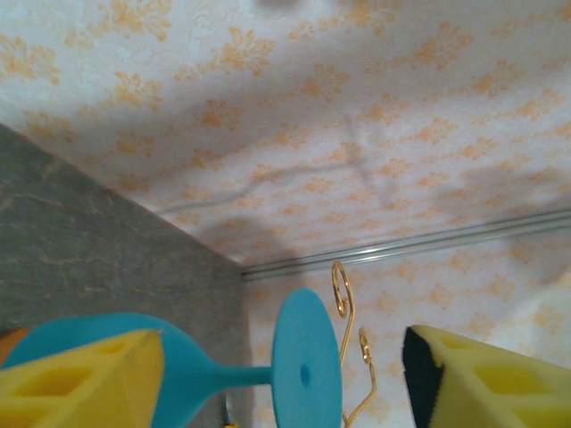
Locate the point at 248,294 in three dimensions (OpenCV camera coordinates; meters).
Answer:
(-0.088, 0.214, 0.941)

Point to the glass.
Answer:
(303,366)

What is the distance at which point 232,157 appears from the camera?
49.0 cm

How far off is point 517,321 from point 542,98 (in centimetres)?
50.1

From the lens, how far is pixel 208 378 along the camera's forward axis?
6.67 inches

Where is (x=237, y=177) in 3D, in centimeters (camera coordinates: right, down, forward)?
(-6.6, -5.7, 53.8)

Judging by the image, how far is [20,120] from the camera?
0.386m

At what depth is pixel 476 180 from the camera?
602mm

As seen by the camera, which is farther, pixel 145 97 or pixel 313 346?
pixel 145 97

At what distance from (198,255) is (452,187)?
504 millimetres

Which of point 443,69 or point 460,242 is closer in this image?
point 443,69

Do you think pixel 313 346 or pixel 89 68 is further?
pixel 89 68

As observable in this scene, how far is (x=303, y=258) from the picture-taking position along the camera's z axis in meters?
0.904

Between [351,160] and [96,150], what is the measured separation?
34.8 cm

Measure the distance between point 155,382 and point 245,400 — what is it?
0.797m

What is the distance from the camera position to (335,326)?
2.766 ft

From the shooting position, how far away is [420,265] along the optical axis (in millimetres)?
828

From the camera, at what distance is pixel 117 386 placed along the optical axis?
0.072m
